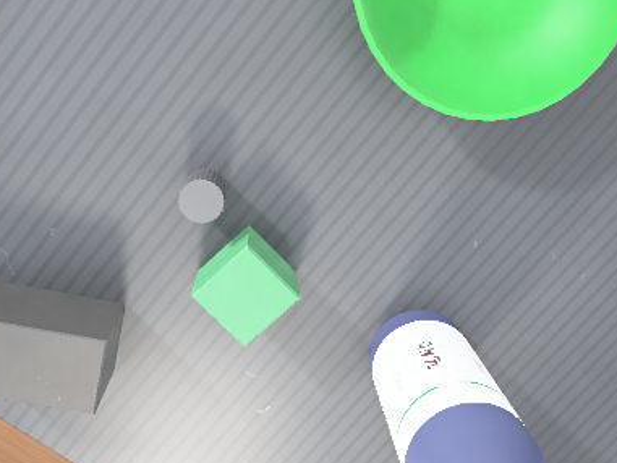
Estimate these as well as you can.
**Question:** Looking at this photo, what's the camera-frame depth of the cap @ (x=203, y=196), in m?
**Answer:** I'd say 0.323 meters.

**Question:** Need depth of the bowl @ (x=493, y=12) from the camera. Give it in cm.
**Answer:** The depth is 33.1 centimeters.

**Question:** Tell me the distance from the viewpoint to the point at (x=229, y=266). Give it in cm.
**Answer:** Its depth is about 32.3 centimeters.

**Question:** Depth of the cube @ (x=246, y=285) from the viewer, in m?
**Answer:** It's 0.327 meters away.

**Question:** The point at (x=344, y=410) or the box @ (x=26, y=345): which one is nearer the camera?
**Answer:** It looks like the box @ (x=26, y=345) is nearer.

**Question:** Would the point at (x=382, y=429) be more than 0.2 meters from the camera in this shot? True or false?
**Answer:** True

